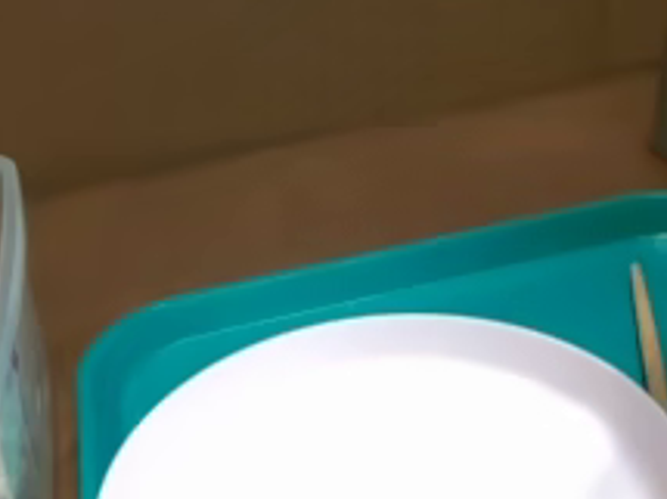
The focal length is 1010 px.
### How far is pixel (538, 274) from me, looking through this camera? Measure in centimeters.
45.3

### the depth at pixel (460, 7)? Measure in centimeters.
60.9

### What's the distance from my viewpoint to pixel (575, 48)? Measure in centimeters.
64.1

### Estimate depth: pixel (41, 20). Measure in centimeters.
56.2

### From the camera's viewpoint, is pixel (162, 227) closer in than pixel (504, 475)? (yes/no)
No.

